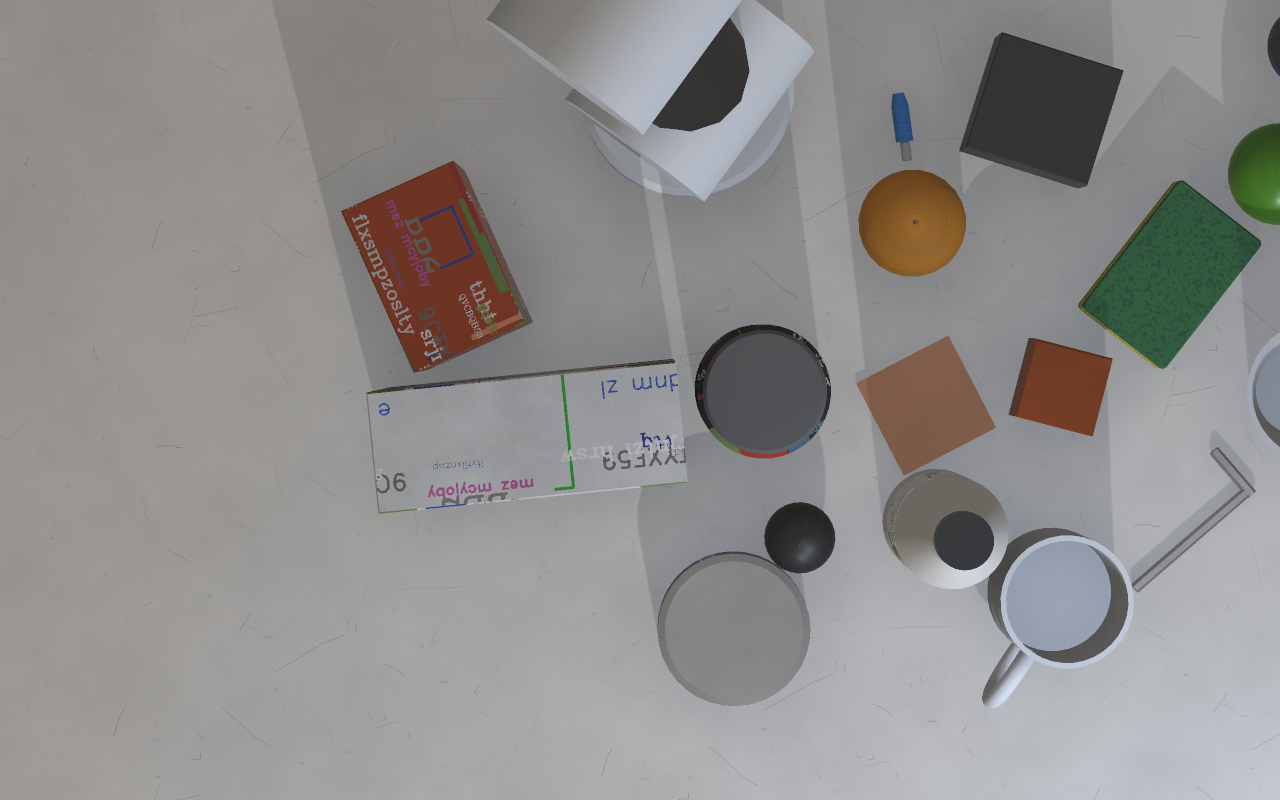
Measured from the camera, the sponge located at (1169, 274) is 2.5 metres away.
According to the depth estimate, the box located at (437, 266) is 2.4 metres from the camera.
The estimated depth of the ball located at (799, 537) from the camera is 2.5 metres.
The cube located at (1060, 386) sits 2.5 metres from the camera.
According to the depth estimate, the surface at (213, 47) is 2.6 metres from the camera.
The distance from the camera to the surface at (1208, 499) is 2.6 metres.
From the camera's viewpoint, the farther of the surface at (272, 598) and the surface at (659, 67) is the surface at (272, 598).
